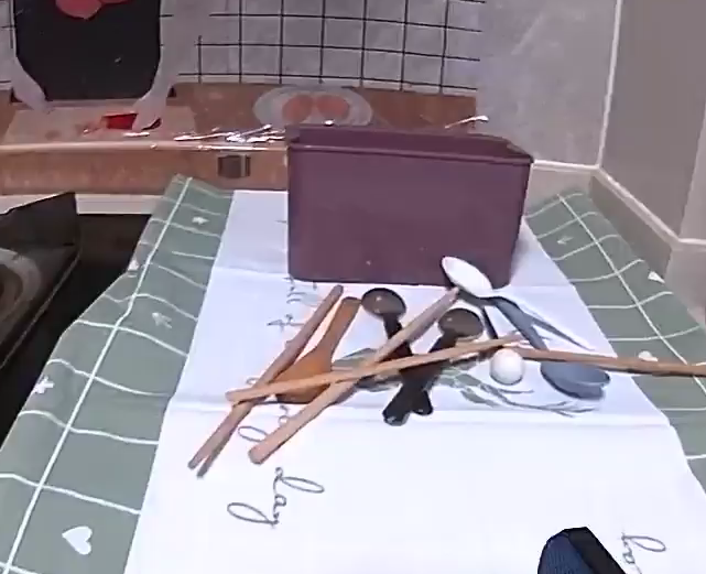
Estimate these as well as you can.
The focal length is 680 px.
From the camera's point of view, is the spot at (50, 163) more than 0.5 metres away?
yes
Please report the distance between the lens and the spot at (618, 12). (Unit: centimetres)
63.8 centimetres
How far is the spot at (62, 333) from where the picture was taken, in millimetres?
421 millimetres
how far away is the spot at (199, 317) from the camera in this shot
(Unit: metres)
0.458 metres
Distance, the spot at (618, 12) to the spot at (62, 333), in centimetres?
61.5 centimetres
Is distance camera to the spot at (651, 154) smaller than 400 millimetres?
no
